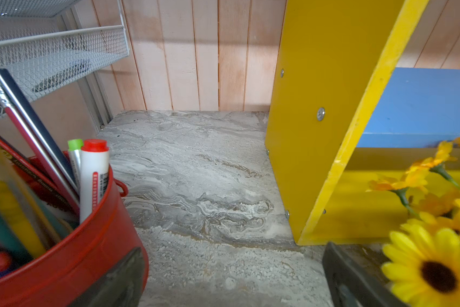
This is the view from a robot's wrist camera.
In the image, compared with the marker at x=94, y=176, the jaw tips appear lower.
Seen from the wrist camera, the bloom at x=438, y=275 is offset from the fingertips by 8.6 cm right.
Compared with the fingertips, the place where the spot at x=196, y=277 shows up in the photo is lower.
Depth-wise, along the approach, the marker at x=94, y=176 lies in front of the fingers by 3.6 cm.
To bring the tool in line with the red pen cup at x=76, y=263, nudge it left.
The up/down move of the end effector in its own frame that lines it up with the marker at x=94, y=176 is 1.9 cm up.
